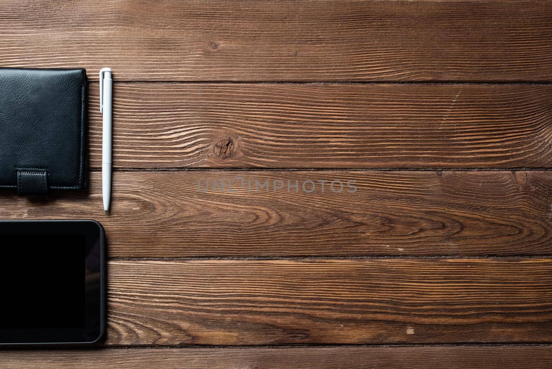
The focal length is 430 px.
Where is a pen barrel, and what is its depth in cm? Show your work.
Position in the image: (107, 118)
Edges: (106, 162), (107, 72)
Apparent span = √((107 - 106)² + (162 - 72)²) = 90 px
Actual span ≈ 8.9 cm
Distance from the camera = focal length × actual span / apparent span = 430 × 8.9 / 90 = 42.5 cm
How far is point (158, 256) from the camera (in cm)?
42.7
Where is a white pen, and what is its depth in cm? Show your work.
Position in the image: (106, 133)
Edges: (105, 68), (106, 210)
Apparent span = √((106 - 105)² + (210 - 68)²) = 142 px
Actual span ≈ 14.0 cm
Distance from the camera = focal length × actual span / apparent span = 430 × 14.0 / 142 = 42.4 cm
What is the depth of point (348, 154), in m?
0.435
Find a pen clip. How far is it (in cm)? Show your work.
Position in the image: (101, 86)
Edges: (100, 112), (104, 68)
Apparent span = √((104 - 100)² + (112 - 68)²) = 44 px
Actual span ≈ 4.4 cm
Distance from the camera = focal length × actual span / apparent span = 430 × 4.4 / 44 = 43.0 cm
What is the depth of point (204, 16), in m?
0.437
